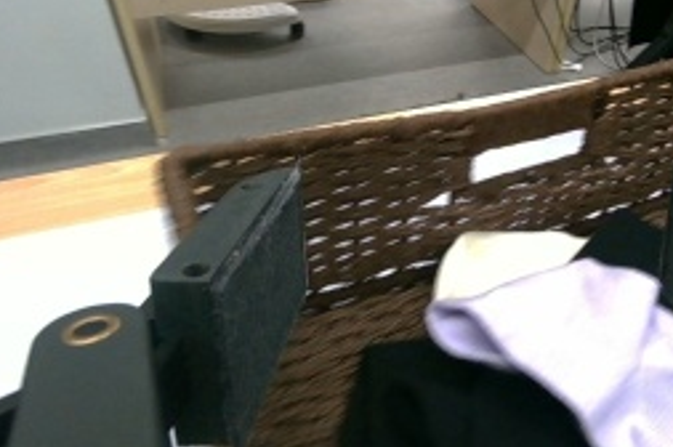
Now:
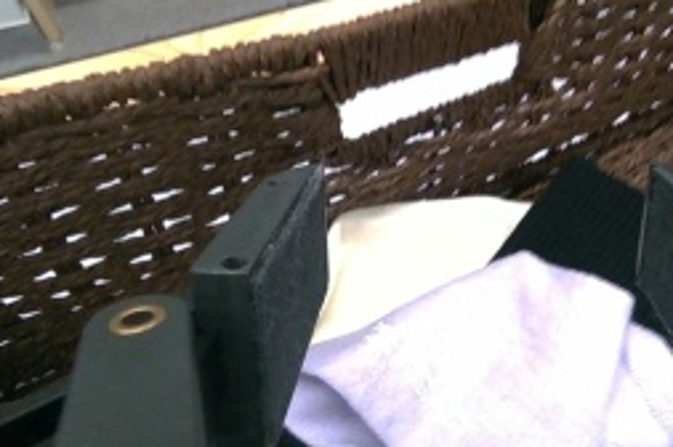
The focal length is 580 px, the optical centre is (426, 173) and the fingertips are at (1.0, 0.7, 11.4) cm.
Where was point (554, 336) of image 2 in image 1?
[607, 303]
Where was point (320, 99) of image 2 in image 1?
[463, 152]
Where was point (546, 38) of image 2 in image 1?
[602, 127]
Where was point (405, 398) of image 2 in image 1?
[513, 328]
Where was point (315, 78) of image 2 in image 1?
[464, 138]
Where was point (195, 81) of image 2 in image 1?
[402, 131]
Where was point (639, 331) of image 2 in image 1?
[664, 310]
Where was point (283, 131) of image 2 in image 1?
[440, 170]
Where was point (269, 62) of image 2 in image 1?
[442, 125]
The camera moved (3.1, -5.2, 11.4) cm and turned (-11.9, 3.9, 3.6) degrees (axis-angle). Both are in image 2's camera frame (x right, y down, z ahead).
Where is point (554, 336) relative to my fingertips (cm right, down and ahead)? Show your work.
In image 1: (607, 303)
Lens distortion: small
With the camera's turn undone = (607, 303) rotated by (11.9, -3.9, -3.6) degrees = (565, 169)
Parallax in y = 169 − 336 = -167 px
Pixels from centre = 169 − 173 = -4 px
Depth = (focal length × move down − pixels from centre × move ahead) ÷ parallax = (580 × (-5.2) − (-4) × 11.4) ÷ (-167) = (-3016 − (-45.6)) ÷ (-167) = -2970.4 ÷ (-167) = 17.8 cm
Right of the camera = (x − centre x) × depth ÷ focal length = (554 − 426) × 17.8 ÷ 580 = 3.9 cm
Down from the camera = (y − centre y) × depth ÷ focal length = (336 − 173) × 17.8 ÷ 580 = 5.0 cm
From the fingertips = (right, down, depth) − fingertips = (3.9, 5.0, 17.8) − (1.0, 0.7, 11.4) = (2.9, 4.3, 6.4) cm
Between the fingers? no
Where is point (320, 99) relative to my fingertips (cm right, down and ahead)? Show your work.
In image 1: (463, 152)
Lens distortion: small
With the camera's turn undone = (463, 152) rotated by (11.9, -3.9, -3.6) degrees = (419, 28)
Parallax in x = 419 − 320 = 99 px
Pixels from centre = 419 − 426 = -7 px
Depth = (focal length × move right − pixels from centre × move ahead) ÷ parallax = (580 × 3.1 − (-7) × 11.4) ÷ 99 = (1798 − (-79.8)) ÷ 99 = 1877.8 ÷ 99 = 19.0 cm
Right of the camera = (x − centre x) × depth ÷ focal length = (320 − 426) × 19.0 ÷ 580 = -3.5 cm
Down from the camera = (y − centre y) × depth ÷ focal length = (99 − 173) × 19.0 ÷ 580 = -2.4 cm
From the fingertips = (right, down, depth) − fingertips = (-3.5, -2.4, 19.0) − (1.0, 0.7, 11.4) = (-4.5, -3.1, 7.6) cm
Between the fingers? no
